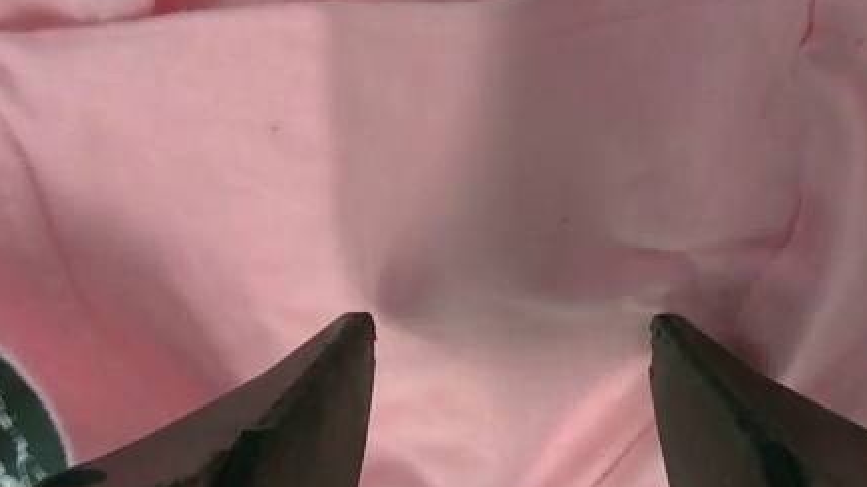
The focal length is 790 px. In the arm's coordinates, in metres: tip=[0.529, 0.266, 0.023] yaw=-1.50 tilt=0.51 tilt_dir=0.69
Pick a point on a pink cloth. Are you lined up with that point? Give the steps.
Pink cloth: at (550, 135)
Where the gripper would land: (520, 304)
Error right in the picture ≈ 0.004 m
Error up in the picture ≈ 0.035 m
Picture right, in the arm's axes = (cos(yaw), sin(yaw)) = (cos(-1.50), sin(-1.50)) = (0.071, -0.997)
Picture up, in the arm's axes = (-sin(yaw), cos(yaw)) = (0.997, 0.071)
Move = error right × picture right + error up × picture up = 0.004 × (0.071, -0.997) + 0.035 × (0.997, 0.071) = (0.035, -0.002) m
Goal = tip + move = (0.529, 0.266) + (0.035, -0.002) = (0.564, 0.264) m
Distance to move = √(0.035² + (-0.002)²) = 0.035 m
Lined up (within 0.02 m)? 0.035 ≥ 0.02, so no
